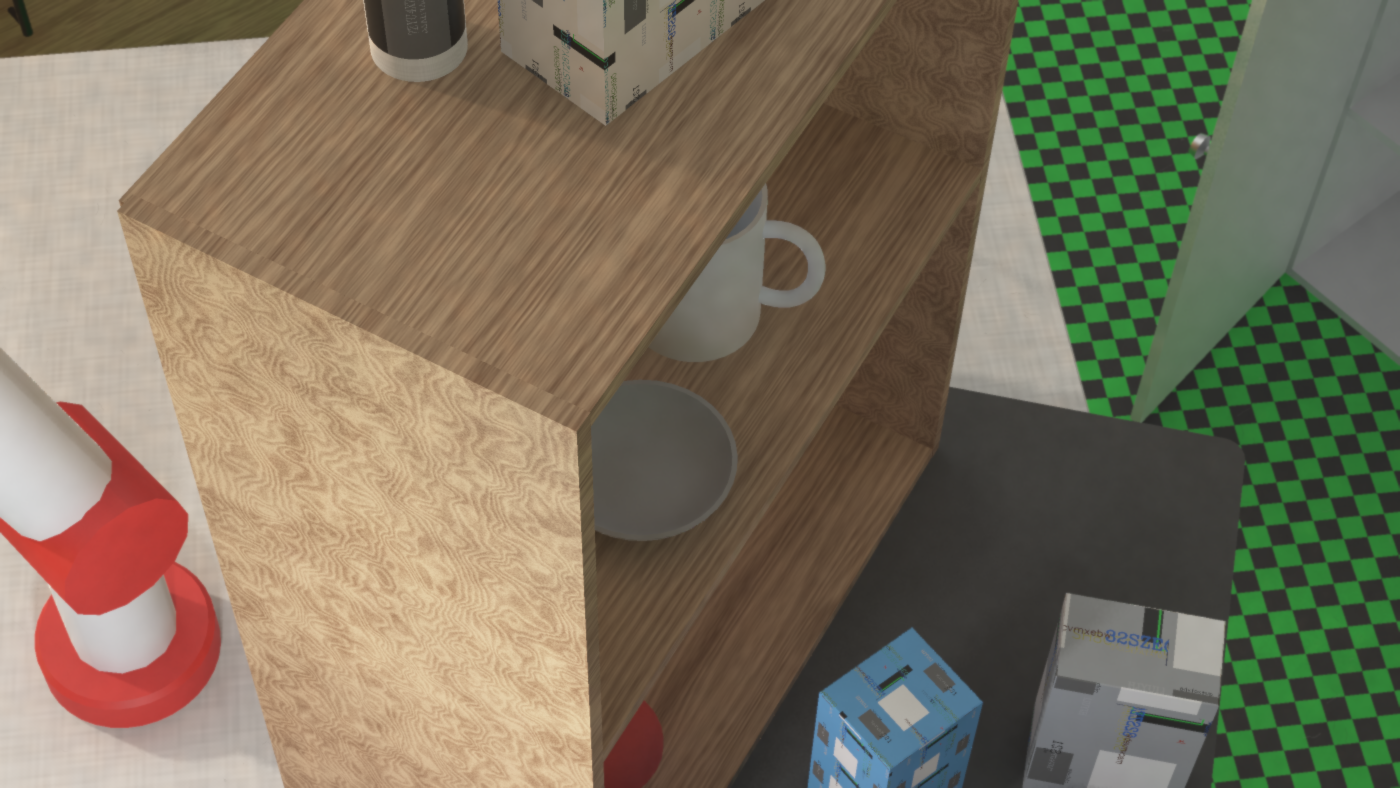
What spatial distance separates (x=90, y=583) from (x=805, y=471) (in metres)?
0.531

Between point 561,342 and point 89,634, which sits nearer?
point 561,342

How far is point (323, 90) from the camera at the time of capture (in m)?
1.080

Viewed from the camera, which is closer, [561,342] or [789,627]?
[561,342]

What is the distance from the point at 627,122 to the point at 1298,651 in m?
1.756

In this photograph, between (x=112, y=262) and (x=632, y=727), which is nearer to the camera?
(x=632, y=727)

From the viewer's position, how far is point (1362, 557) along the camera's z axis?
2.700 m

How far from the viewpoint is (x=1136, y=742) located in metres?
1.497

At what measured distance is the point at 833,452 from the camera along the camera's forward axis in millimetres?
1728

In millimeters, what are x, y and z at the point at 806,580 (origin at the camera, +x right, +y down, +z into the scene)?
(76, 132, 1664)

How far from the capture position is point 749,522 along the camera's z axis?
1.320m

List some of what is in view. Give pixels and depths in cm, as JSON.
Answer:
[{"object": "bowl", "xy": [659, 461], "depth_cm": 133.8}]

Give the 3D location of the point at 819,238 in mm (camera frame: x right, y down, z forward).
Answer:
(73, -96, 1440)

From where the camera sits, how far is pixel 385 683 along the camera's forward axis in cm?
128.6

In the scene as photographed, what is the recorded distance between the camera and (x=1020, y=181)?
1.898 m

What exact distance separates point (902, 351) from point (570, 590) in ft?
2.042

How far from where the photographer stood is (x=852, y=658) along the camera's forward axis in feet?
5.384

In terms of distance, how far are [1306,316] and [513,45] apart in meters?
2.003
